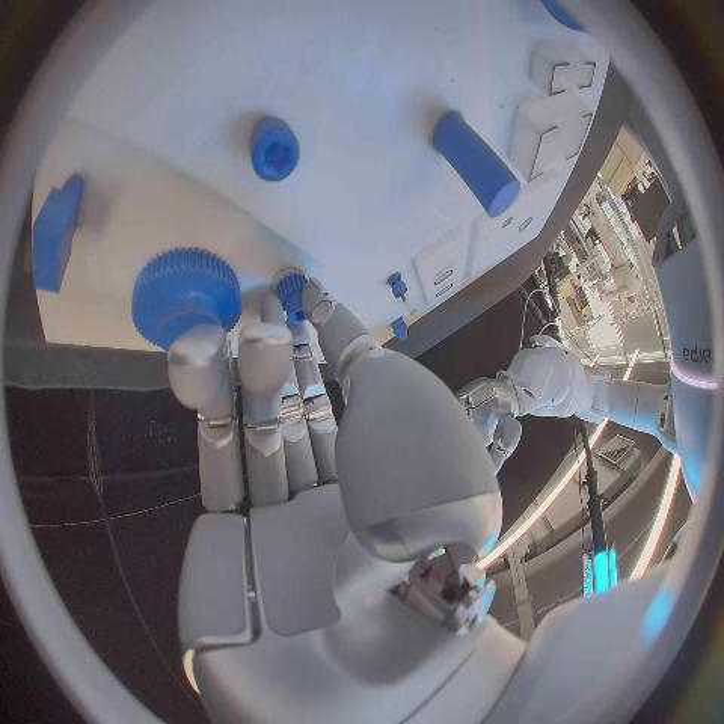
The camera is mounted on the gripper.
The real-world distance between the blue knurled wheel near (186, 294) and the spot at (211, 223) is approximately three centimetres.
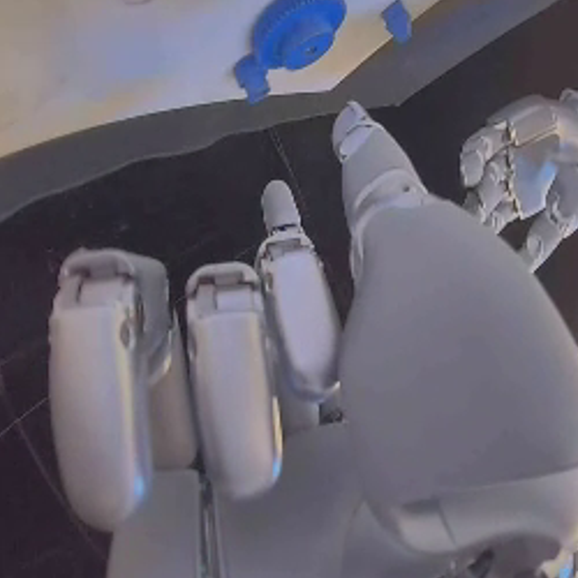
The real-world distance between the spot at (165, 33) and the spot at (142, 116) is approximately seven centimetres.
